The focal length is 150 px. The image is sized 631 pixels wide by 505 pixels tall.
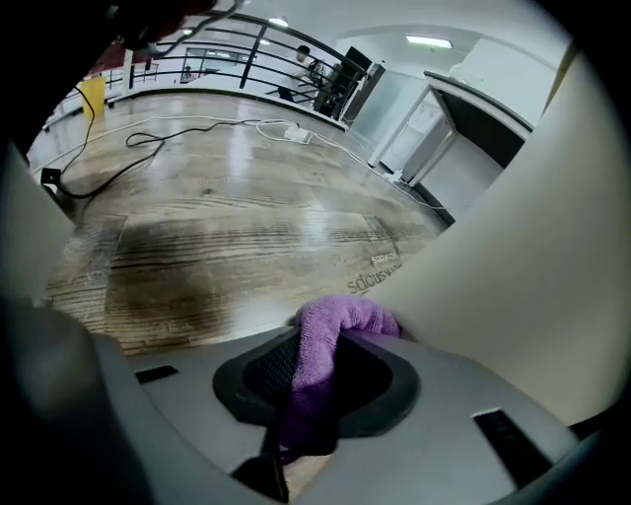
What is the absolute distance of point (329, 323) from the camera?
0.092 meters

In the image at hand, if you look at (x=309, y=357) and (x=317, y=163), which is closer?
(x=309, y=357)

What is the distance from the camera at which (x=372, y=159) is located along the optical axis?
0.897m

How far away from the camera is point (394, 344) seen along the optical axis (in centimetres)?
6.9

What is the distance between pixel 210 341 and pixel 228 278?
71 mm

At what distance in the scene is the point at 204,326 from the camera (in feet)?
0.386

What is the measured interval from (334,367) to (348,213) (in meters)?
0.329

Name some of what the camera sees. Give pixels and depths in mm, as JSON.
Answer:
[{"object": "purple cloth", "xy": [330, 335], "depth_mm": 89}]

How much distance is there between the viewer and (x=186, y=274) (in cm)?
13.6

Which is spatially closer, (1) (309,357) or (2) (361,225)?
(1) (309,357)

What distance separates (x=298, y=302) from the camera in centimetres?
17.6

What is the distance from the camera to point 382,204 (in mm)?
508

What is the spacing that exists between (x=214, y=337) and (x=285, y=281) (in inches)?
4.02

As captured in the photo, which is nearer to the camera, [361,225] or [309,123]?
[361,225]

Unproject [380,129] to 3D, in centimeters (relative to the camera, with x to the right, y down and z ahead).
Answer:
(101.1, -203.9, 192.5)

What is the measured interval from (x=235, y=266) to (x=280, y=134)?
2.209ft

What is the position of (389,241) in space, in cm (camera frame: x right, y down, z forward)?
(18.7, -3.3, 36.7)

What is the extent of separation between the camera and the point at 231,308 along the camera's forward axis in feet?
0.458
